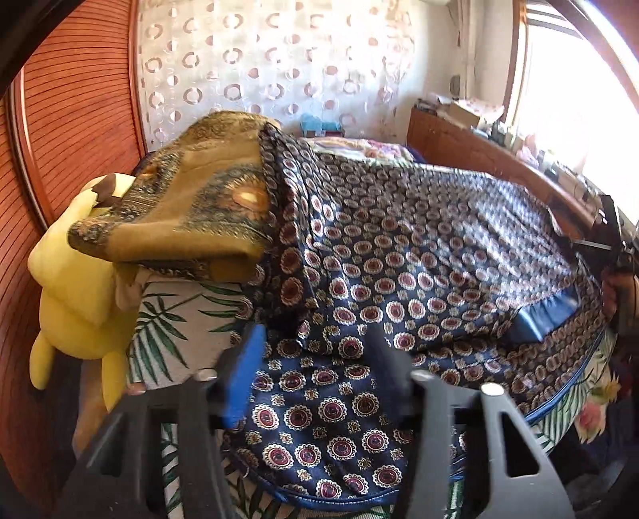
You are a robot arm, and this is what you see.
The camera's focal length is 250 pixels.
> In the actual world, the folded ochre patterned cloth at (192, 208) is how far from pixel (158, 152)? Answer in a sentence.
The real-world distance between the folded ochre patterned cloth at (192, 208) and pixel (158, 152) is approximately 18.3 cm.
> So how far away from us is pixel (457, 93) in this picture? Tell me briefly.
The camera sees pixel (457, 93) at a depth of 150.2 cm.
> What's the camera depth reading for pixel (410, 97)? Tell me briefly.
Looking through the camera, pixel (410, 97) is about 166.9 cm away.
